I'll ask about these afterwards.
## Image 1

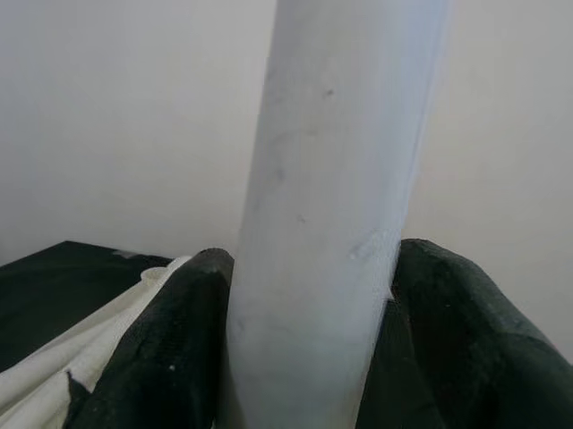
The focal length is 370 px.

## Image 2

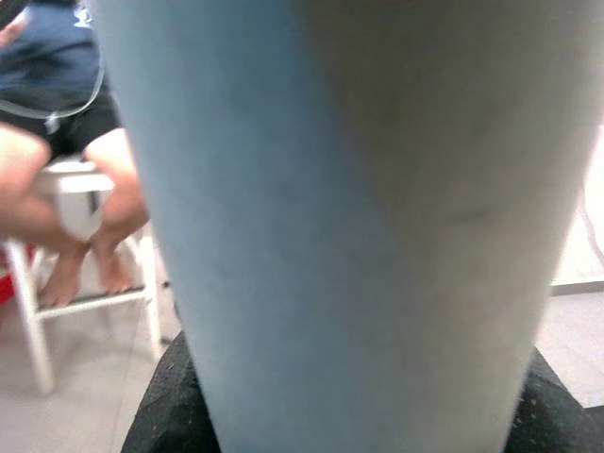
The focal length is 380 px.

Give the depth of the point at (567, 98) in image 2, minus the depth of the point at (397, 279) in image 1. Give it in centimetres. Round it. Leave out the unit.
-3

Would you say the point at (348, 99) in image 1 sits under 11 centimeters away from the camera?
Yes.

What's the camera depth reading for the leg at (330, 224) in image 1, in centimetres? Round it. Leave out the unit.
6

